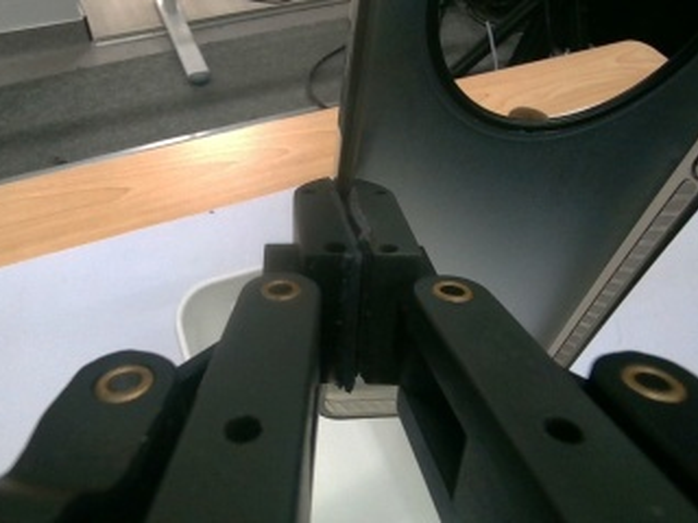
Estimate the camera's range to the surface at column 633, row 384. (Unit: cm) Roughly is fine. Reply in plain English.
The depth of the surface at column 633, row 384 is 7 centimetres.
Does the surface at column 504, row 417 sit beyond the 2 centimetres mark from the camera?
Yep.
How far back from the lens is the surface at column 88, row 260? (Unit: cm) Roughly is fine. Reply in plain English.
Along the camera's viewing axis, the surface at column 88, row 260 is 31 centimetres out.
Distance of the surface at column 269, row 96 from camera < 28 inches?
Nope.
